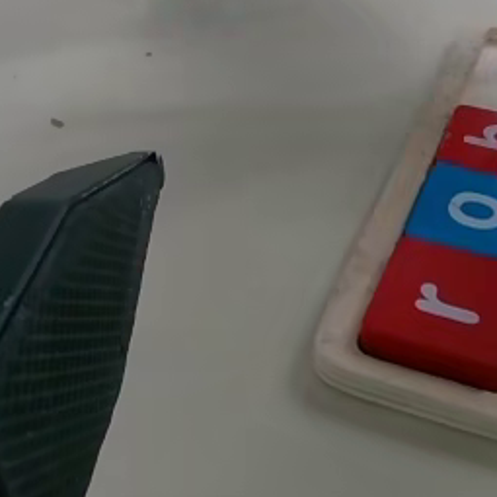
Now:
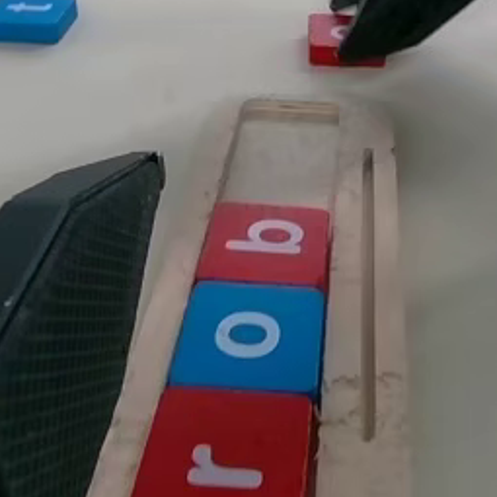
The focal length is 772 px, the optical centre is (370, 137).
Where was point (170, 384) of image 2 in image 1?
[406, 234]
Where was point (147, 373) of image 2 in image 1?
[386, 225]
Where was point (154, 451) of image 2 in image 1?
[390, 279]
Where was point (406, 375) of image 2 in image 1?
out of view
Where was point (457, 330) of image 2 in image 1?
out of view
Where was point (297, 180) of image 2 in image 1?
out of view
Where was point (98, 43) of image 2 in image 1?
out of view
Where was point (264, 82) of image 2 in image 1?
out of view
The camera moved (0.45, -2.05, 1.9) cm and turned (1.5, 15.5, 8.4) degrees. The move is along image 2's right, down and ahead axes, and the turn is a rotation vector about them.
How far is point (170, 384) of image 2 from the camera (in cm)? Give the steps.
Match in image 1: (406, 234)
Lens distortion: small
Corrected for the turn = (406, 234) rotated by (-1.5, -15.5, -8.4) degrees = (211, 266)
Shift in y = 266 − 384 = -118 px
Pixels from centre = 266 − 137 = 129 px
Depth = (focal length × move down − pixels from centre × move ahead) ÷ shift = (772 × (-2.05) − 129 × 1.9) ÷ (-118) = (-1582.6 − 245.1) ÷ (-118) = -1827.7 ÷ (-118) = 15.5 cm
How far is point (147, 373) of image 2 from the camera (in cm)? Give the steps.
Match in image 1: (386, 225)
Lens distortion: small
Corrected for the turn = (386, 225) rotated by (-1.5, -15.5, -8.4) degrees = (188, 261)
Shift in y = 261 − 373 = -112 px
Pixels from centre = 261 − 137 = 124 px
Depth = (focal length × move down − pixels from centre × move ahead) ÷ shift = (772 × (-2.05) − 124 × 1.9) ÷ (-112) = (-1582.6 − 235.6) ÷ (-112) = -1818.2 ÷ (-112) = 16.2 cm
